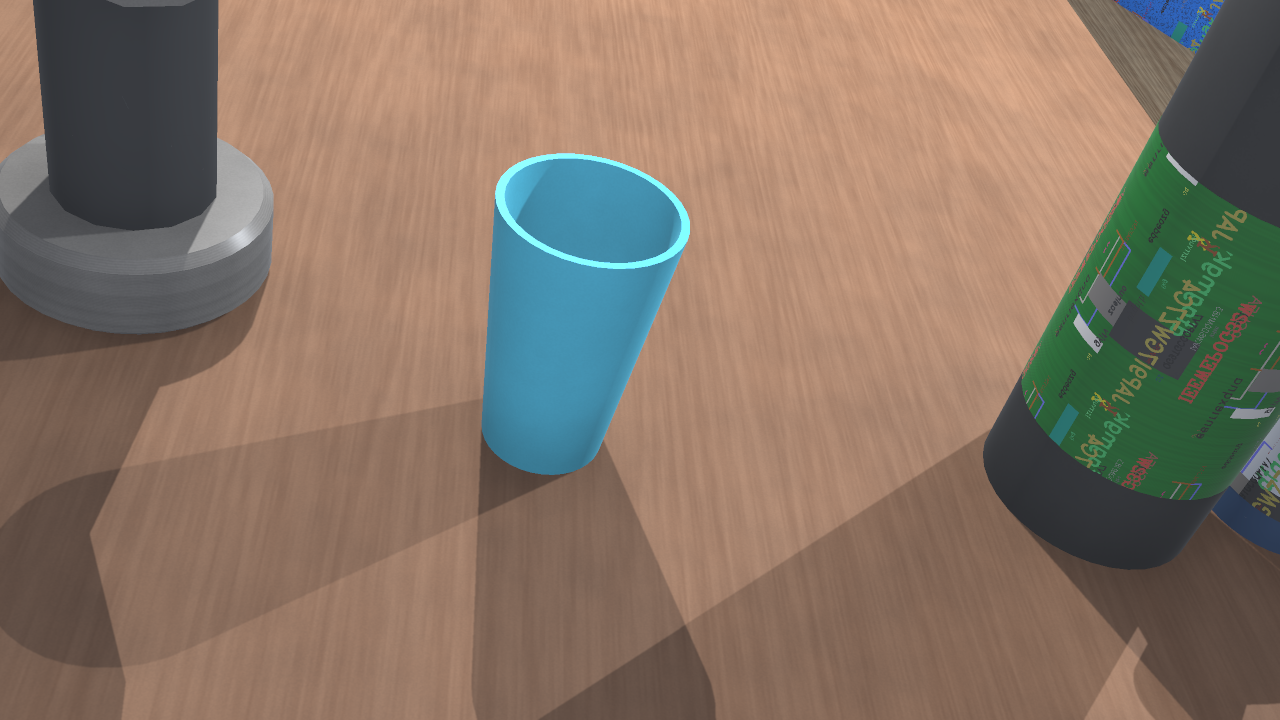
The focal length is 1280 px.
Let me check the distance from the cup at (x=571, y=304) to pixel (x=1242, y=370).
0.227 m
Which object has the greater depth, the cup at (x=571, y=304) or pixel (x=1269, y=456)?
pixel (x=1269, y=456)
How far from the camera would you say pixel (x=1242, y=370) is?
0.429 m
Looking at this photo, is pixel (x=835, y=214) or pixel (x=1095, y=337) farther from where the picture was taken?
pixel (x=835, y=214)
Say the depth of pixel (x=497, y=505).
0.448 m
